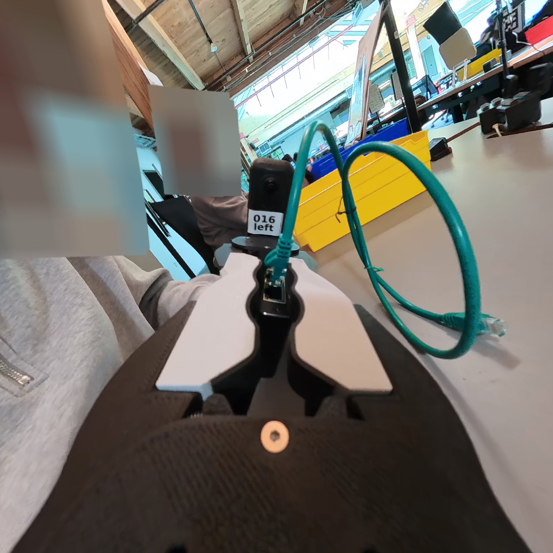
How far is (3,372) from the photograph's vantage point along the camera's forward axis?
18.3cm

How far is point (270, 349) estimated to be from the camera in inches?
5.36

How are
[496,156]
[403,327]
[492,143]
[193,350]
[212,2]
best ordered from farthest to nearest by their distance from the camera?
1. [212,2]
2. [492,143]
3. [496,156]
4. [403,327]
5. [193,350]

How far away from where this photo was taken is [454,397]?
0.490 feet

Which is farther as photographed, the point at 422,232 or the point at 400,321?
the point at 422,232

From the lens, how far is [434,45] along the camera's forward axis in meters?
4.445

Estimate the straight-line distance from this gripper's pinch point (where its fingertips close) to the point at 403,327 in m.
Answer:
0.138

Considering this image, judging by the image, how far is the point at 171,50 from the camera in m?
3.491

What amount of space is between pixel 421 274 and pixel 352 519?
10.70 inches

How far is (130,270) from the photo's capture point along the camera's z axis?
1.194ft

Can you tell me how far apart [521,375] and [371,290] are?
15.3 centimetres

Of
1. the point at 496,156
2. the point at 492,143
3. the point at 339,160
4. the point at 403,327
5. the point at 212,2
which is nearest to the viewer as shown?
the point at 339,160

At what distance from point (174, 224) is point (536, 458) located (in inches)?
52.00

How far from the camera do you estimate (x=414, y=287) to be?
0.251 metres

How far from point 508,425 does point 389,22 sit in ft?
6.034

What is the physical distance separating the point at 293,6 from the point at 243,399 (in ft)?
22.863

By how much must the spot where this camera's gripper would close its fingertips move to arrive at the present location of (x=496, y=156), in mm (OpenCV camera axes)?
(402, -212, 278)

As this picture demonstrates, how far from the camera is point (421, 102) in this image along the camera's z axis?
136.12 inches

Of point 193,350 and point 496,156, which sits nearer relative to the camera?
point 193,350

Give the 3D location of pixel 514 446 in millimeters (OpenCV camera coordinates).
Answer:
(122, 87, 119)

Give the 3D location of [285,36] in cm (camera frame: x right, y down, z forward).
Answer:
(19.7, -505.7, 488.7)

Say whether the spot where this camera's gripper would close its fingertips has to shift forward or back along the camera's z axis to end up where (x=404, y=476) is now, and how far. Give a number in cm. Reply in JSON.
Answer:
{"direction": "back", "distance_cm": 10.0}

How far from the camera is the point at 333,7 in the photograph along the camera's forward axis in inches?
185.09

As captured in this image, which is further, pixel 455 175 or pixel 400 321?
pixel 455 175

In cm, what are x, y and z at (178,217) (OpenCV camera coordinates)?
(-52.6, -31.6, 124.5)

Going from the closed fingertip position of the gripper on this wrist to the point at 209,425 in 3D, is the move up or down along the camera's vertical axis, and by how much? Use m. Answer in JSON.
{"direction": "down", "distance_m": 0.041}

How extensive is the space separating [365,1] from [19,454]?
7021mm
